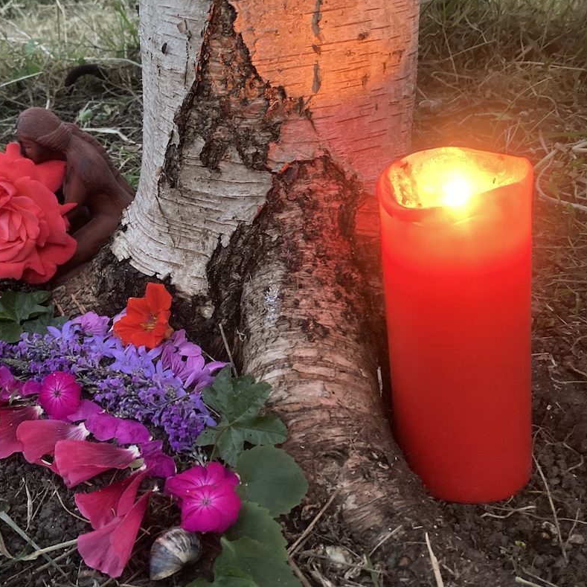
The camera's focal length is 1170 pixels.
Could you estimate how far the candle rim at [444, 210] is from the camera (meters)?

0.51

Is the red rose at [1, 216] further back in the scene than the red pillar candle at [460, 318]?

yes

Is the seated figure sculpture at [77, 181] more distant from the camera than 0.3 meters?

yes

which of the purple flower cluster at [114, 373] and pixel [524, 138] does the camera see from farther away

pixel [524, 138]

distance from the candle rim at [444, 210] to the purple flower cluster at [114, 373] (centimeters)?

20

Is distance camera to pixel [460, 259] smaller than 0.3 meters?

no

